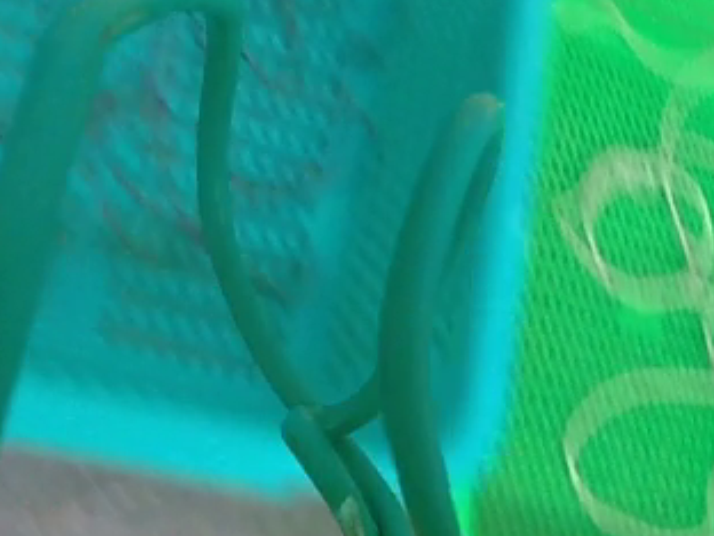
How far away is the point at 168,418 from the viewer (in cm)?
23.4

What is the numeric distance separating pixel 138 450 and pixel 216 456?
0.066 feet

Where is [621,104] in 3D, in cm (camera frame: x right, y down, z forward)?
(13.9, -8.6, 46.6)

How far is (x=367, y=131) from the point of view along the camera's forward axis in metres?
0.393

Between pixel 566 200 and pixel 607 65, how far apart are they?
3.47 inches

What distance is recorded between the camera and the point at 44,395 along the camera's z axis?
0.223 metres

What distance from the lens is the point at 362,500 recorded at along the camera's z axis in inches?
3.47

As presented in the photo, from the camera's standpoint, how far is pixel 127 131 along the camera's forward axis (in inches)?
14.22

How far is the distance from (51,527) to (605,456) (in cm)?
23.4

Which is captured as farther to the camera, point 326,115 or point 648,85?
point 648,85

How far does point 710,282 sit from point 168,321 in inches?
10.83

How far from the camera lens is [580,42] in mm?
465

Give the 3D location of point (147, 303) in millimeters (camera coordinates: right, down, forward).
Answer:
(-79, 13, 345)

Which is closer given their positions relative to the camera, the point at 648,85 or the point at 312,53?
the point at 312,53

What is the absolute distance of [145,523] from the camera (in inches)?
12.90

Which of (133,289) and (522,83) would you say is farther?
(133,289)

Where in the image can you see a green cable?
(419, 298)

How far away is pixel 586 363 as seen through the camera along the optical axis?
0.412 meters
